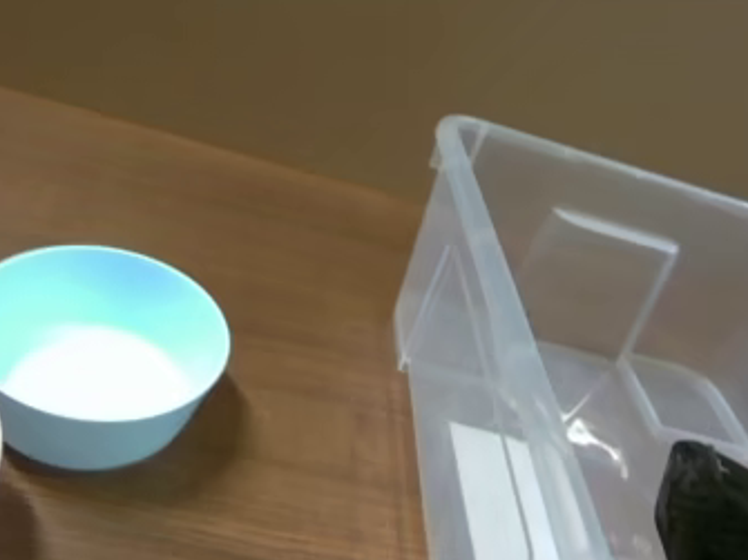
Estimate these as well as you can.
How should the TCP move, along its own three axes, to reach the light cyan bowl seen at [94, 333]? 11.7 cm to the left; 14.8 cm down; 24.5 cm forward
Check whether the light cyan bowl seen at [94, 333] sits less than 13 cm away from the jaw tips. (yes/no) no
